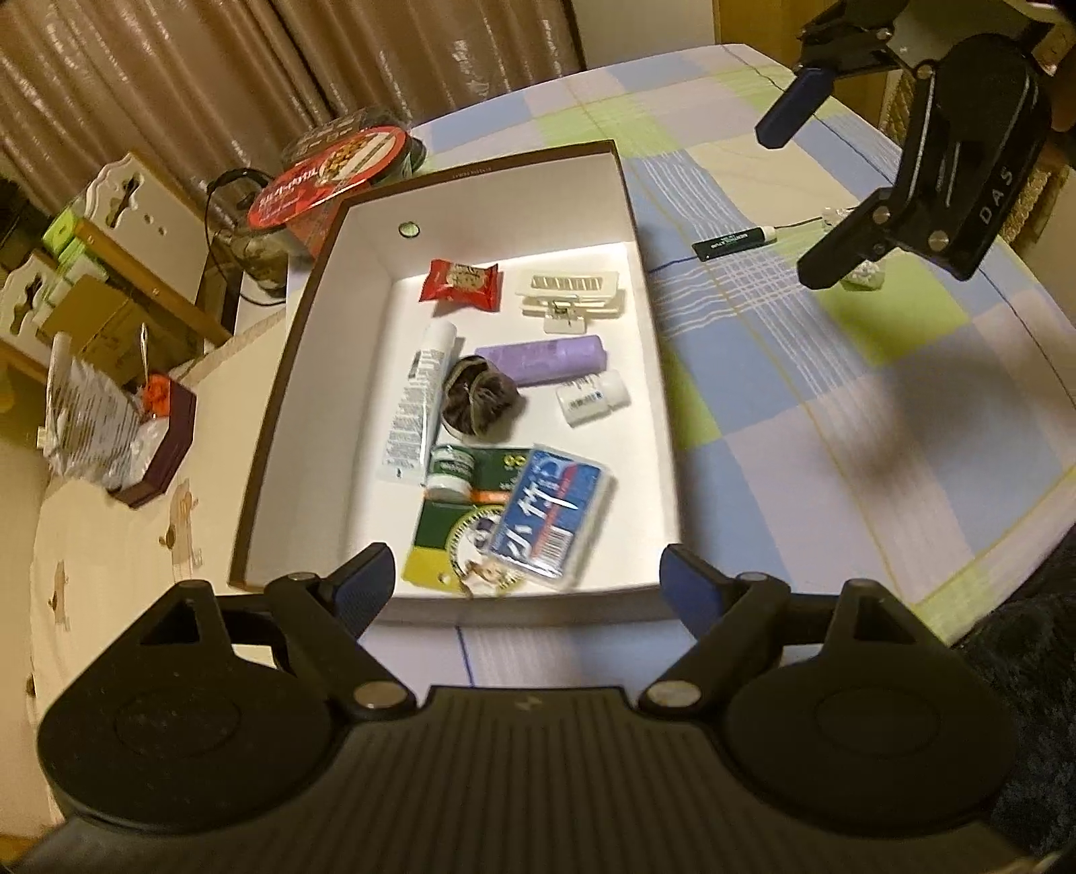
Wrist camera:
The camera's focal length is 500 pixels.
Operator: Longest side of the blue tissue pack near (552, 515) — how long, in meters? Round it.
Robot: Somewhere around 0.08 meters.
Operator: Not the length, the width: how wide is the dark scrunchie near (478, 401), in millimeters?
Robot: About 48 millimeters across.
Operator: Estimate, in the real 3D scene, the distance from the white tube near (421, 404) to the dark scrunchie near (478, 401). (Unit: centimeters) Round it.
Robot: My estimate is 7 centimeters.
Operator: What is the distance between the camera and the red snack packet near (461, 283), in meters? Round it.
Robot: I'd estimate 0.43 meters.
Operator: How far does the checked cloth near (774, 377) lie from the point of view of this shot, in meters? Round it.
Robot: Roughly 0.35 meters from the viewpoint.
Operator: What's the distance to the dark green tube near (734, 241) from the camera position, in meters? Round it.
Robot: About 0.41 meters from the camera.
